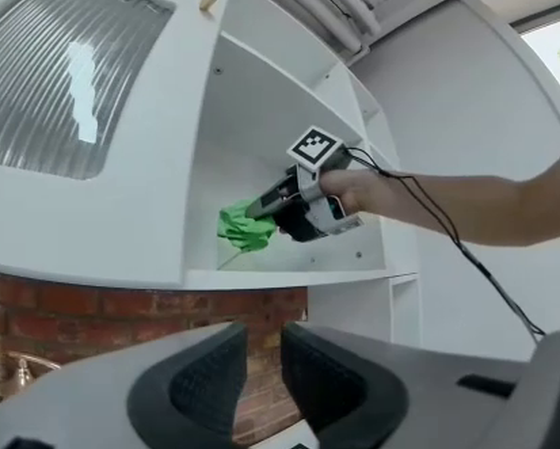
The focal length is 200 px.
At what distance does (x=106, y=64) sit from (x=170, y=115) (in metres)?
0.079

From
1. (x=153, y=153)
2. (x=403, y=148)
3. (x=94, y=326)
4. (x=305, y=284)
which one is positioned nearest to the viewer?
(x=153, y=153)

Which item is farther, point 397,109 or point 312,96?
point 397,109

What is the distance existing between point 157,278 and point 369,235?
1.386ft

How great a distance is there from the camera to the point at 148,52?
0.433 feet

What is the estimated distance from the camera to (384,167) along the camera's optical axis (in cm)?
60.1

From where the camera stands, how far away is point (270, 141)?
18.64 inches

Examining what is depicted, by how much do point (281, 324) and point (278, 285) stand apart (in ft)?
1.456

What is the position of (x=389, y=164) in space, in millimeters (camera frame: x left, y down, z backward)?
(-343, -183, -587)

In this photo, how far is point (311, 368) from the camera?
85 mm

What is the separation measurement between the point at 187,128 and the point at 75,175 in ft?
0.293

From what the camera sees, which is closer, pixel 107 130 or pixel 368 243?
pixel 107 130

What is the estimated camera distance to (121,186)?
10.7cm

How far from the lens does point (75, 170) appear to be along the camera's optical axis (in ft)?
0.295

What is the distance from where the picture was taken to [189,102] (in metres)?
0.149

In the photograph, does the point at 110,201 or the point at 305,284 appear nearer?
the point at 110,201

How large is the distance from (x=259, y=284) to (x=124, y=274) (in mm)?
114

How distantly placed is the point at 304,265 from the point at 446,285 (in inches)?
27.90

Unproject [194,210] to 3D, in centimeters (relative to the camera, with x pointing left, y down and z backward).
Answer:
(17.6, -2.8, -39.9)

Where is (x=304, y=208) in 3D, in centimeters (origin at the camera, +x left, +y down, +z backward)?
(-3.9, -2.6, -32.2)

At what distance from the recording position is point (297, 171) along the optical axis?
0.297 m

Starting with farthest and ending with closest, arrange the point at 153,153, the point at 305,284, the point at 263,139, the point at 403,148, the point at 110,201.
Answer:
the point at 403,148, the point at 263,139, the point at 305,284, the point at 153,153, the point at 110,201

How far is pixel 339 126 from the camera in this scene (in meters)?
0.427
